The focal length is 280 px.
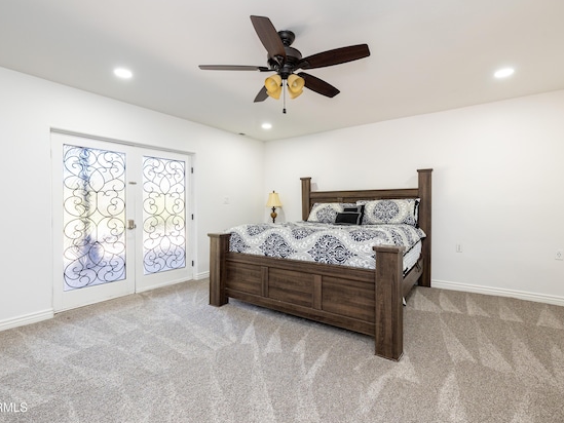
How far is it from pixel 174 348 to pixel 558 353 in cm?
305

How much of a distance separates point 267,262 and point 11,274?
2525 mm

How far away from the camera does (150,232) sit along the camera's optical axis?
13.1 ft

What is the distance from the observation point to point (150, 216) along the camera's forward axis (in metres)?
3.99

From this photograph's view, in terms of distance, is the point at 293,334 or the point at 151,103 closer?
the point at 293,334

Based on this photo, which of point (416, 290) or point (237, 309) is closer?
point (237, 309)

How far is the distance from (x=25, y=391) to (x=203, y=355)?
3.61 feet

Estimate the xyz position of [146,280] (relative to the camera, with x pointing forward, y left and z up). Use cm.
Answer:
(391, 191, -98)

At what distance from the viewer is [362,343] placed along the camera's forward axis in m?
2.36

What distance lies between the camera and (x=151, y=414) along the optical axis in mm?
1583

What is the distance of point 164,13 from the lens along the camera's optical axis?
76.8 inches

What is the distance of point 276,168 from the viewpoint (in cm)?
564

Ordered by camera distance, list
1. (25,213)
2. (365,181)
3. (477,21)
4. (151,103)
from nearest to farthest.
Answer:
(477,21)
(25,213)
(151,103)
(365,181)

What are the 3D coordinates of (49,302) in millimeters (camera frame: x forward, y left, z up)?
(2994, 2491, -976)

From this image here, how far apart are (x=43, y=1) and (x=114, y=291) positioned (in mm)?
3052

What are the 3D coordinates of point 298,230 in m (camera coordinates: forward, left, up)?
(2.89, -0.17, -0.20)

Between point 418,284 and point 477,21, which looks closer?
point 477,21

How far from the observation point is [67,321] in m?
2.86

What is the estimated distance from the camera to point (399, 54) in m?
2.45

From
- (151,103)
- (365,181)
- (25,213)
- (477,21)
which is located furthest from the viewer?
(365,181)

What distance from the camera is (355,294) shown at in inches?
93.3

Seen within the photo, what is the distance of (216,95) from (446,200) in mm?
3425

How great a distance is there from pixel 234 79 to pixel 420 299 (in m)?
3.39
